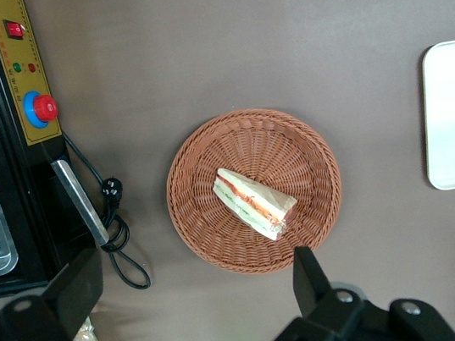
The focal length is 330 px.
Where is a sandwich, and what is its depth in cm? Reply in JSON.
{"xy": [252, 203], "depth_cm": 51.2}
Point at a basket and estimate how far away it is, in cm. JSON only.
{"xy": [221, 249], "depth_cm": 59.4}
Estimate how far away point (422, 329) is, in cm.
8.8
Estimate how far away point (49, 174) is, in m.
0.507
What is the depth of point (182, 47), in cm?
55.6
